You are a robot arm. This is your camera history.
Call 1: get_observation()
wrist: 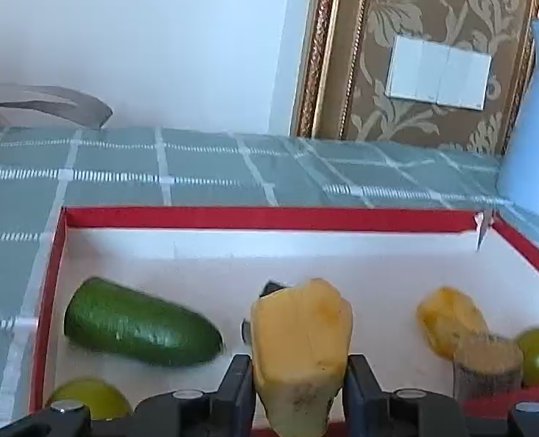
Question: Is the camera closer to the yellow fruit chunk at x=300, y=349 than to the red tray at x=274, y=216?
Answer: yes

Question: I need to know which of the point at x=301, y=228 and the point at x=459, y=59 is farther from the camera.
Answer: Farther: the point at x=459, y=59

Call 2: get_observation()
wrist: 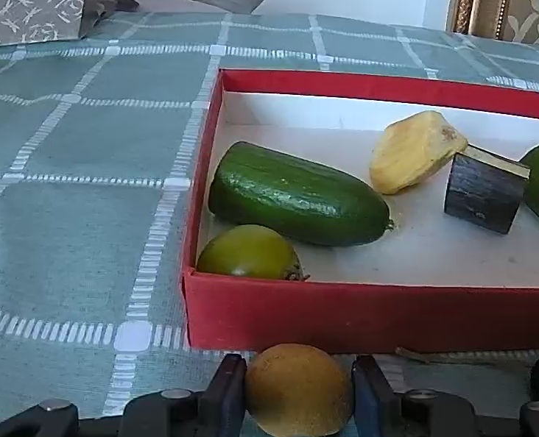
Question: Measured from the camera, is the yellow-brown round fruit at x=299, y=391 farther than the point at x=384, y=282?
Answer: no

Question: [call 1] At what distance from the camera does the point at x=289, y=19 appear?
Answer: I'd estimate 75.6 cm.

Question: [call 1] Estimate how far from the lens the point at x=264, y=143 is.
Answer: Estimated at 63.0 cm.

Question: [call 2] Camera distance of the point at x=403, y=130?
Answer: I'd estimate 25.0 cm.

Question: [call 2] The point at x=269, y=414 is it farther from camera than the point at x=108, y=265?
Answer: no

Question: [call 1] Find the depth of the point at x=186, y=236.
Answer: I'd estimate 35.0 cm.

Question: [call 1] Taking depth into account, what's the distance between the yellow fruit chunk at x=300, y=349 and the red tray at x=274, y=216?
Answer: 23.2 cm or so.

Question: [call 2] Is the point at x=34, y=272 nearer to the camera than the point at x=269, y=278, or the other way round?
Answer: The point at x=269, y=278 is in front.

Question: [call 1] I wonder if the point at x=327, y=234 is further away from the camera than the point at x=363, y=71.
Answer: no

